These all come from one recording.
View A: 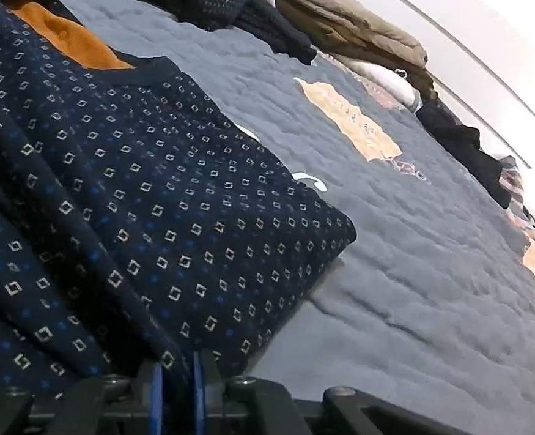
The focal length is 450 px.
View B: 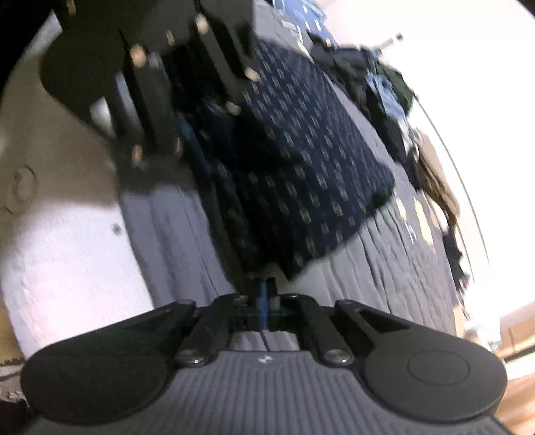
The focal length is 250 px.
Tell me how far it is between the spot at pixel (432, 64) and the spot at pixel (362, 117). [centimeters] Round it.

~154 centimeters

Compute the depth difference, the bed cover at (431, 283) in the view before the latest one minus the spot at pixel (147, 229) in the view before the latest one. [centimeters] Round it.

The bed cover at (431, 283) in the view before the latest one is farther by 20 centimeters.

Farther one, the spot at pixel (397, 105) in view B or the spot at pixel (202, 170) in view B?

That's the spot at pixel (397, 105) in view B.

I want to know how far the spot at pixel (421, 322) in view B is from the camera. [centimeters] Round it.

It's about 38 centimeters away.

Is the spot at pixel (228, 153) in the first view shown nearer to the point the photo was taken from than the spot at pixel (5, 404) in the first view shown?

No.

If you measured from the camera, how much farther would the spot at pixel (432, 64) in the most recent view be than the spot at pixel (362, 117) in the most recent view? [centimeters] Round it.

The spot at pixel (432, 64) in the most recent view is 65 centimeters farther back.

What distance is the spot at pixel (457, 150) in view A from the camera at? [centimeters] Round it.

I'd say 116 centimeters.

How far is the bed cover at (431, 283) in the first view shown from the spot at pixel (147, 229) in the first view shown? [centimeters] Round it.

That's roughly 28 centimeters.

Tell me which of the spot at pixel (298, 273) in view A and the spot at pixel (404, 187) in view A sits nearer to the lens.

The spot at pixel (298, 273) in view A is nearer the lens.

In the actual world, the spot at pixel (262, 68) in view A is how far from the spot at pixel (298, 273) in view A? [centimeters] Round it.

About 47 centimeters.

